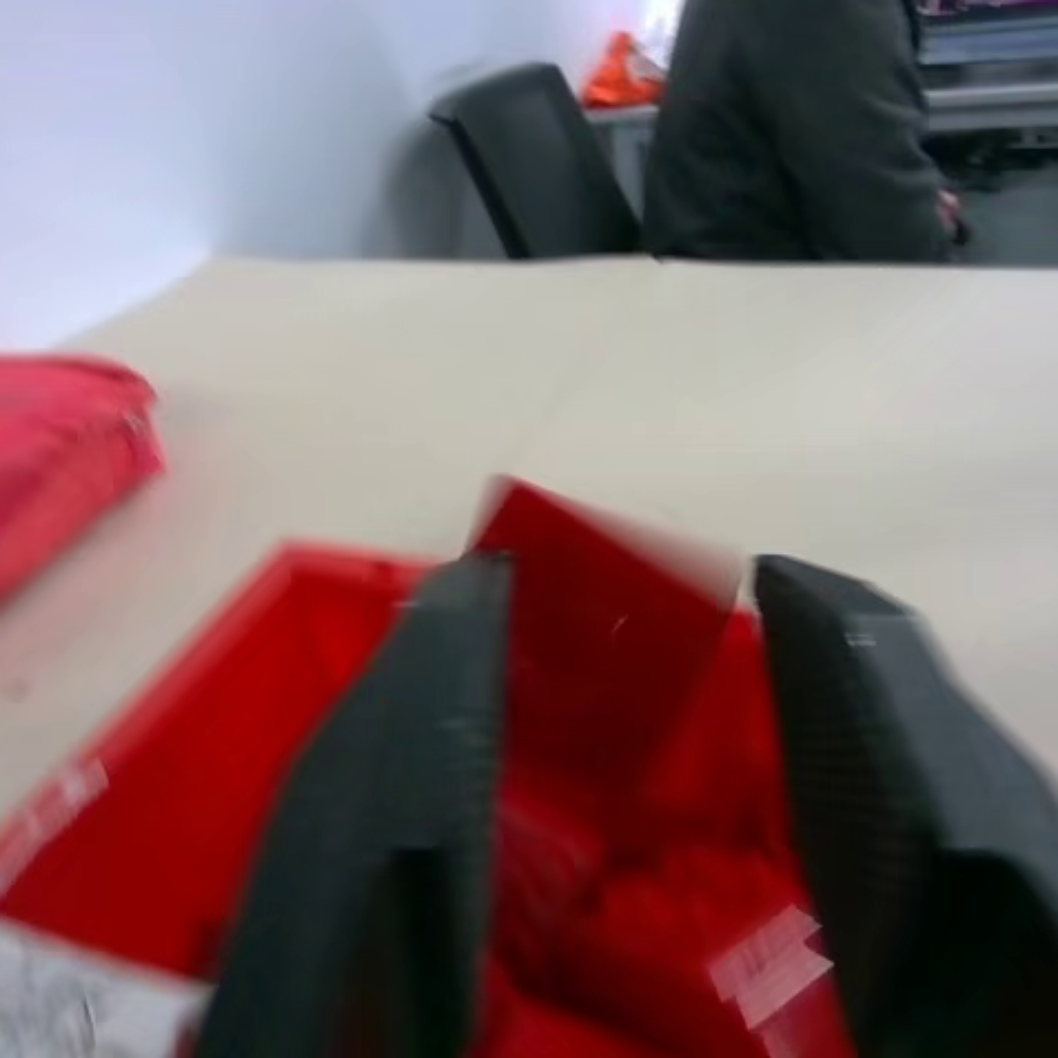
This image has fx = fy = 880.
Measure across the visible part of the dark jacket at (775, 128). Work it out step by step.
True span ≈ 27.3 cm
Opposite edges: (653, 128), (923, 128)
Span in the image = 923 − 653 = 270 px
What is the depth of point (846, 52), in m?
0.772
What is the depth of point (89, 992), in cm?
14.1
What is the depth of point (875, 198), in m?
0.811
